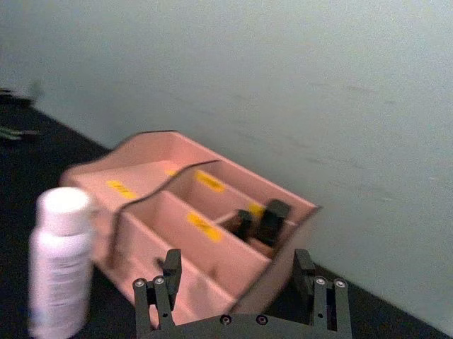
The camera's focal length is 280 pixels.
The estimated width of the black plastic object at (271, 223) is 23 mm.
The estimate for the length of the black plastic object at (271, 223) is 49 mm.
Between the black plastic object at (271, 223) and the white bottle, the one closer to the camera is the white bottle.
